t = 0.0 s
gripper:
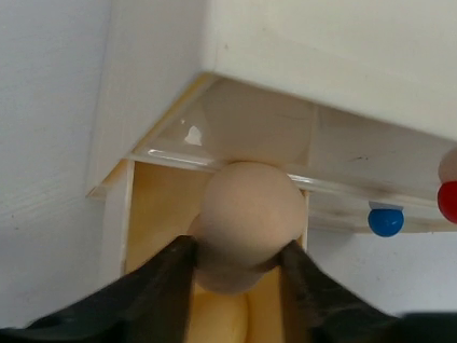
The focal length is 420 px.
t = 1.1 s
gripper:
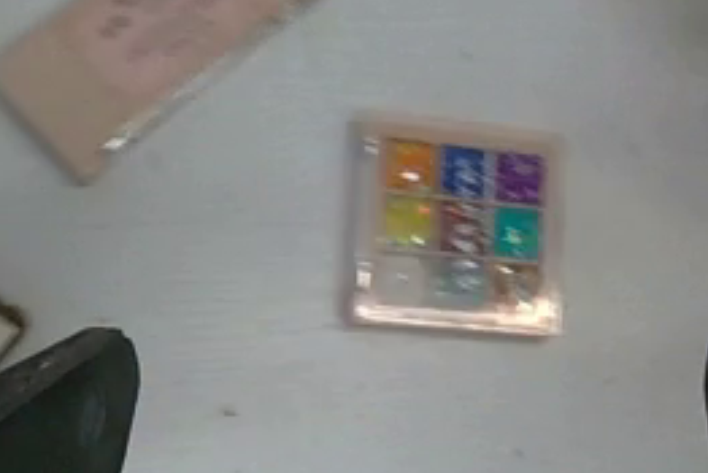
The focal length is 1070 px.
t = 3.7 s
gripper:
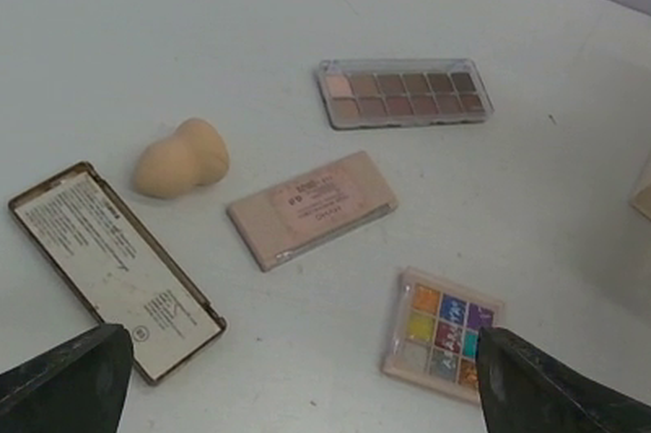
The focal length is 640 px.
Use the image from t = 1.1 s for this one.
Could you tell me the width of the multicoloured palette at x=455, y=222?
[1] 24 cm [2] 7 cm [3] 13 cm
2
